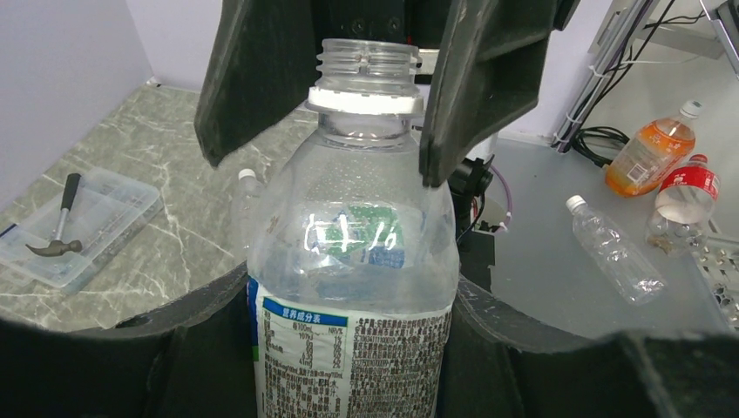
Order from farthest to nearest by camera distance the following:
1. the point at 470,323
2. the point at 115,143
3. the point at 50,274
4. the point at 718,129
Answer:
1. the point at 718,129
2. the point at 115,143
3. the point at 50,274
4. the point at 470,323

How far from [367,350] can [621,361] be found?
0.195 ft

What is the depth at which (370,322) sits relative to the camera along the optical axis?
0.284 feet

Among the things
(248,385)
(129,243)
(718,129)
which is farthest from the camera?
(718,129)

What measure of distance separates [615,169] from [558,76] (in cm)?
22.9

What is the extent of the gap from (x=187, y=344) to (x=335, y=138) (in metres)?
0.056

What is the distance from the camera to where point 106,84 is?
798 millimetres

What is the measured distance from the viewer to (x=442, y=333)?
9.4cm

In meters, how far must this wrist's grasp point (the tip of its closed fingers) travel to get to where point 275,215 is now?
0.062

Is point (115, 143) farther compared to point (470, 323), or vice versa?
point (115, 143)

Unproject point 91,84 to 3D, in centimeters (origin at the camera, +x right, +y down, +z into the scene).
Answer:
(-56.7, -26.1, 76.2)

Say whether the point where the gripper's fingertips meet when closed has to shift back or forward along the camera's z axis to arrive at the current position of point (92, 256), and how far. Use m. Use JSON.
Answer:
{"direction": "forward", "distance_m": 0.395}

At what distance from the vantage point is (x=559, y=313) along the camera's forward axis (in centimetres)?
58.7

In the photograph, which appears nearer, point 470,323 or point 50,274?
point 470,323

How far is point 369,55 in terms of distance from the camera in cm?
8.9

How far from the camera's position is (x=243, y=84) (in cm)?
11.5

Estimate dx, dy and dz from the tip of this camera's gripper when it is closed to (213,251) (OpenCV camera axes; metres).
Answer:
(-0.245, 0.047, 0.461)

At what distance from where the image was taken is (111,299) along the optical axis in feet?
1.773

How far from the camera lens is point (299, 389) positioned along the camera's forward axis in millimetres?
93

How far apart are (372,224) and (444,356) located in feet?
0.146

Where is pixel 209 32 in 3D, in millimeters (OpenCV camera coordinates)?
(-356, -401, 836)

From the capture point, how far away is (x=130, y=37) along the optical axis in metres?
0.842

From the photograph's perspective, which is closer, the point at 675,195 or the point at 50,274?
the point at 50,274

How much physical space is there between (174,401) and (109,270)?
2.051ft

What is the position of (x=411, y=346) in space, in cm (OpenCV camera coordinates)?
(1.0, 3.2, 9.0)

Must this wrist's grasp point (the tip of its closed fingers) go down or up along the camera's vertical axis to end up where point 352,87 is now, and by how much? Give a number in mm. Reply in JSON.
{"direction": "up", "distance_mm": 47}
